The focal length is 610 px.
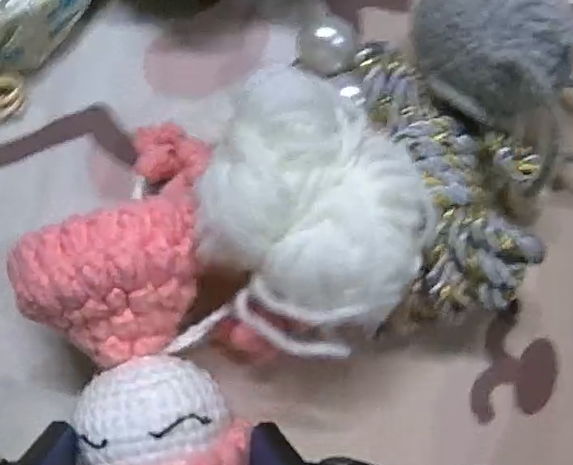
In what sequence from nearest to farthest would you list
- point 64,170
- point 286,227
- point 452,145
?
point 286,227
point 452,145
point 64,170

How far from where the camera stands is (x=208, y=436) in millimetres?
124

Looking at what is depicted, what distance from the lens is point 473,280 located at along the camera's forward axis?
159 mm

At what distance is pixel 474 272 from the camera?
0.158 m

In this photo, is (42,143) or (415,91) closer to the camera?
(415,91)

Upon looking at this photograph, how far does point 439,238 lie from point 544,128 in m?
0.045

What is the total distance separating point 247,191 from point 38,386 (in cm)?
11.8

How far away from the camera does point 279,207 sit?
143mm

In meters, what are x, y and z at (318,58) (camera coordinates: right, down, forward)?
(0.011, -0.052, 0.176)

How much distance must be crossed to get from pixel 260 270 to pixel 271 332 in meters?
0.018

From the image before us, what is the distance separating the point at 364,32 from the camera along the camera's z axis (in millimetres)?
216

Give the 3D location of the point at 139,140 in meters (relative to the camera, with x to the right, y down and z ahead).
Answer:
(-0.049, -0.032, 0.201)

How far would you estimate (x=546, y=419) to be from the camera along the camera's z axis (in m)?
0.177

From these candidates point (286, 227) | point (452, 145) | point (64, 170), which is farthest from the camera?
point (64, 170)

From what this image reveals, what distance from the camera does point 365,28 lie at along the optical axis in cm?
21.6

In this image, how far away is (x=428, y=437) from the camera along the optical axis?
0.594ft

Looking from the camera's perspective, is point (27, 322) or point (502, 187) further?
point (27, 322)

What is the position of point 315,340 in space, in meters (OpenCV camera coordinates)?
(0.008, 0.028, 0.159)

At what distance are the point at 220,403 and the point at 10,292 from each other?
121 millimetres

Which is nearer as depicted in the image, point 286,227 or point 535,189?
point 286,227

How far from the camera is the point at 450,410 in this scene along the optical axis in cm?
18.2

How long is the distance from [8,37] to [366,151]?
15.2cm

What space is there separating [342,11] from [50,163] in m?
0.127
